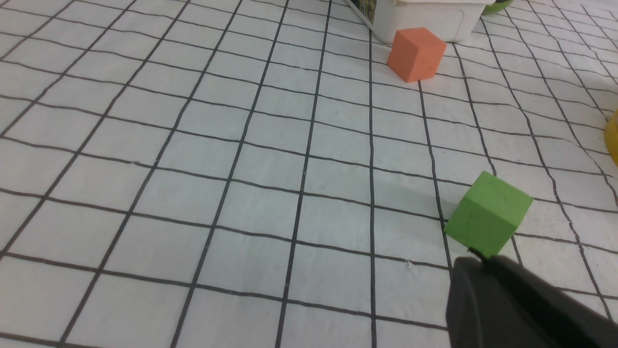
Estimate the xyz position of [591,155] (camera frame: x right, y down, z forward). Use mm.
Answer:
(245, -21, 384)

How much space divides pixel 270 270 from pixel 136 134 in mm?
143

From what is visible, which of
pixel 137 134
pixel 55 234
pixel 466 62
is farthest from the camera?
pixel 466 62

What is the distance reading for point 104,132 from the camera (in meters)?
0.303

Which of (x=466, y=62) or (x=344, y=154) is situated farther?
(x=466, y=62)

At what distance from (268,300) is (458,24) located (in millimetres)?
383

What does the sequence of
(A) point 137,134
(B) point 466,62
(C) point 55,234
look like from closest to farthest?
(C) point 55,234 → (A) point 137,134 → (B) point 466,62

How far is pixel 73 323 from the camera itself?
8.23 inches

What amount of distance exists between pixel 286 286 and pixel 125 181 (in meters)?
0.123

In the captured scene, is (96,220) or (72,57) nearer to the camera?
(96,220)

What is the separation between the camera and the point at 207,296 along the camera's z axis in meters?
0.229

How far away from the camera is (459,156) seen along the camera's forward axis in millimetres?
349

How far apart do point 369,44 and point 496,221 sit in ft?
0.886

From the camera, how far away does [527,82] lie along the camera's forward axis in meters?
0.464

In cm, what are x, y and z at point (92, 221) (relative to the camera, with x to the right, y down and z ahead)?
(-12.5, 2.4, 25.0)

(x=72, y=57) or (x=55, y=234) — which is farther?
(x=72, y=57)

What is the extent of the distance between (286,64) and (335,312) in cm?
25.0

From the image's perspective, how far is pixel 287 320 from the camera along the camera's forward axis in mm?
225

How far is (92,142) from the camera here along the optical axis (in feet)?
0.968

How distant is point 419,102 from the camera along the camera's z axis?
15.63 inches

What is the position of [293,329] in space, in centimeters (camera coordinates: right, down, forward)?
(-0.9, 7.7, 22.3)

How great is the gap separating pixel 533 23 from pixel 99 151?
0.570 metres

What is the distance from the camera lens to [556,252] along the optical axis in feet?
0.949
